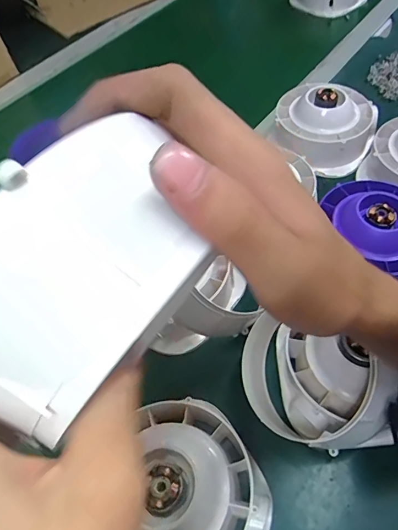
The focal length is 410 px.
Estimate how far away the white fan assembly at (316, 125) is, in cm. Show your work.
Opposite edges: (284, 94), (365, 156)
Physical size ≈ 14.2 cm
Size in the image = √((365 - 284)² + (156 - 94)²) = 102 px
Distance from the camera = focal length · physical size / size in the image = 410 · 14.2 / 102 = 57.1 cm
